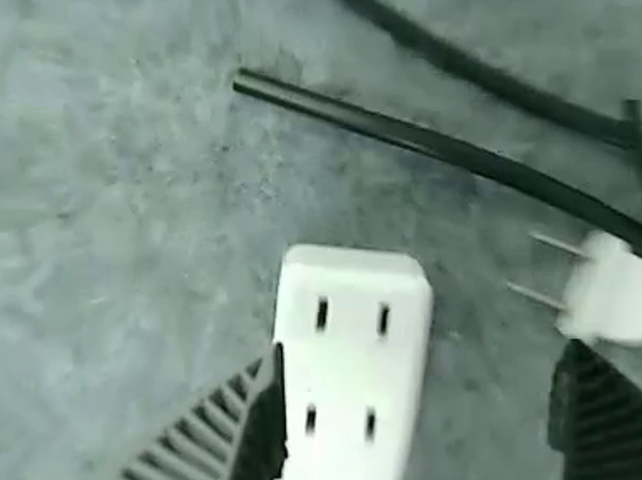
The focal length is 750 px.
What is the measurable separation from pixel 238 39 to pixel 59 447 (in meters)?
0.099

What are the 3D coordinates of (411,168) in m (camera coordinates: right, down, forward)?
(0.021, -0.017, 0.173)

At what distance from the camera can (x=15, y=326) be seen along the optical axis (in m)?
0.169

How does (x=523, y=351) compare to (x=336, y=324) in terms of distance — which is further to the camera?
(x=523, y=351)

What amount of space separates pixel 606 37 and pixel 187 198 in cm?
10.6

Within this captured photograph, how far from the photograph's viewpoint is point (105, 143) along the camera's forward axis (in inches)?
6.64

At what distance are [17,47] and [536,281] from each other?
0.128 m

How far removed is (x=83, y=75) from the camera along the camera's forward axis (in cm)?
16.8

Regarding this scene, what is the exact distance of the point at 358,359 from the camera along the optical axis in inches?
5.84

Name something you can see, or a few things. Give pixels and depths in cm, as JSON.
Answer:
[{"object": "grey worktop", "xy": [34, 166], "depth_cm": 16.8}, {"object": "two-prong plug", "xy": [634, 308], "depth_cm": 16.9}, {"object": "white outlet socket", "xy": [351, 372], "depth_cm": 14.9}]

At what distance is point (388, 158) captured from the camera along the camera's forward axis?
6.80 inches

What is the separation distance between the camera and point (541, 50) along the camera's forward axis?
0.175m

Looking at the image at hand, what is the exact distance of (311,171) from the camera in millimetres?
172

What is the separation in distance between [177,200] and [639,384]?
118mm

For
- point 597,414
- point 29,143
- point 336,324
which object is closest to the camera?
point 597,414

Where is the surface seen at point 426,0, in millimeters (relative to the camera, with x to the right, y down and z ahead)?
(24, -55, 173)

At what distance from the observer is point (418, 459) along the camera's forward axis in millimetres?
176

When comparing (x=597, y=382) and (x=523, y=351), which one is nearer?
(x=597, y=382)
